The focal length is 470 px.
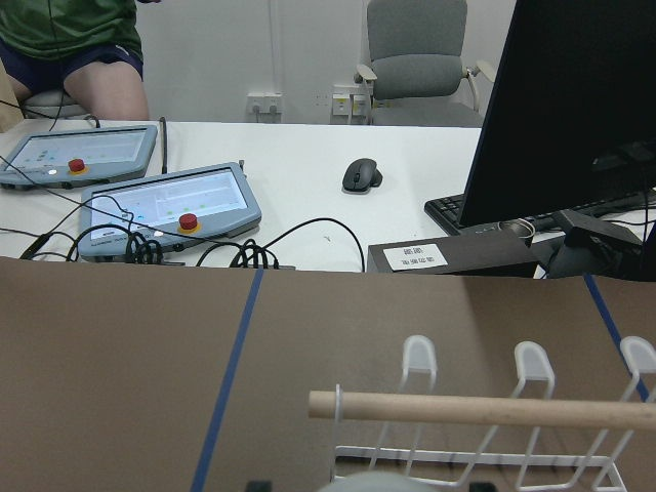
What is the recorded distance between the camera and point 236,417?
42.9 centimetres

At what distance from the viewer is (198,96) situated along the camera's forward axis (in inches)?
96.40

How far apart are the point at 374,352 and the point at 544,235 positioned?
18.96 inches

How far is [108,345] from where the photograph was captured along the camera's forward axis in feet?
1.625

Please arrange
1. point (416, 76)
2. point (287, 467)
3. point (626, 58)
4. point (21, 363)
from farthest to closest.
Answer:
point (416, 76) > point (626, 58) > point (21, 363) > point (287, 467)

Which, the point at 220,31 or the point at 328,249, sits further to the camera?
the point at 220,31

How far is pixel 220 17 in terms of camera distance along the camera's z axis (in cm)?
220.4

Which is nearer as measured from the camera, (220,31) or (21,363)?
(21,363)

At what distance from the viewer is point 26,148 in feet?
3.416

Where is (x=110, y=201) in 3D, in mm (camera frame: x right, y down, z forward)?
(-397, -78, 858)

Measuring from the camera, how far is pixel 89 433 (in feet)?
1.367

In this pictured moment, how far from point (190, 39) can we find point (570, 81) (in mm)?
2150

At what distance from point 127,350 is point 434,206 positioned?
58.2 centimetres

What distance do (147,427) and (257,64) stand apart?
7.146ft

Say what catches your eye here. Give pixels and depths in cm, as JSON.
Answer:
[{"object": "bar", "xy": [483, 408], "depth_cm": 24.2}]

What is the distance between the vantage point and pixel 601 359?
0.481 m

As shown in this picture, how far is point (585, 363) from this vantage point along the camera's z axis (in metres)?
0.476

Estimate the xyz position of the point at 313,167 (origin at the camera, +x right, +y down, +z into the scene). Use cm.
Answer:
(-3.5, -16.6, 102.3)
